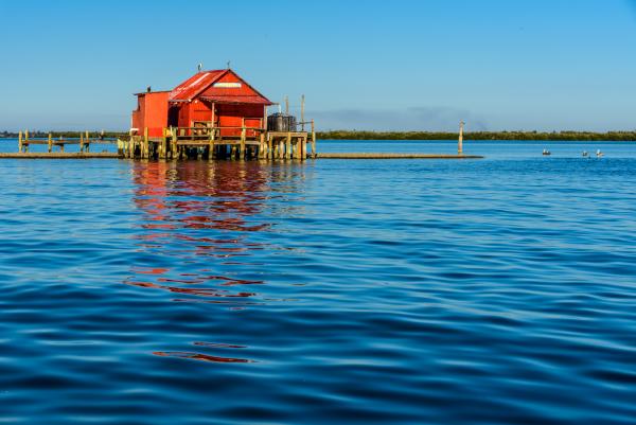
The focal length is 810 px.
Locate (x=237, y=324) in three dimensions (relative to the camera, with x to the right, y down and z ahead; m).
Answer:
(-0.87, 1.22, 8.79)

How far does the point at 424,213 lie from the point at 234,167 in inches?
1035

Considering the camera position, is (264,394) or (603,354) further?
(603,354)

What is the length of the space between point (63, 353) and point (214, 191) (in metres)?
22.1

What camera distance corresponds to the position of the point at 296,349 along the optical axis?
7.78 meters

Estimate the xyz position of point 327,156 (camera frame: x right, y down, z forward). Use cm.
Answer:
(78, -488, 7050)

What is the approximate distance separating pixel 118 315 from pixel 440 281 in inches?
185

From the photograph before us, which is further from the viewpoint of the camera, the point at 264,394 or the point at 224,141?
the point at 224,141

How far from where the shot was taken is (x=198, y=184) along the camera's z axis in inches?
1294

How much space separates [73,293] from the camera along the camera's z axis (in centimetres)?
1049

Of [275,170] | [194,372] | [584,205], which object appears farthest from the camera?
[275,170]

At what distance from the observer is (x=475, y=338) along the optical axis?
8.29 m

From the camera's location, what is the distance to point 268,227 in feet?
60.4

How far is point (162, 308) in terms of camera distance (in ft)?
31.2

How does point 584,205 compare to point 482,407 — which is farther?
point 584,205

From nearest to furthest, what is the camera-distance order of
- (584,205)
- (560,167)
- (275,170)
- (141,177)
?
(584,205), (141,177), (275,170), (560,167)

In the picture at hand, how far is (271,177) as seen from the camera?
39.8 m

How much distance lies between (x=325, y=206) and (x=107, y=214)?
674 centimetres

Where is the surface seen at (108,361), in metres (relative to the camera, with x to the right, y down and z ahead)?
(-1.86, 1.33, 7.20)

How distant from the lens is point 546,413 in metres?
6.05

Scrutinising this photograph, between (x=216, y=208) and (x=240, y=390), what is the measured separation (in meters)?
16.6

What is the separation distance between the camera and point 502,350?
7.86 meters

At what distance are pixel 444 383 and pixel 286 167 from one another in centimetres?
4435
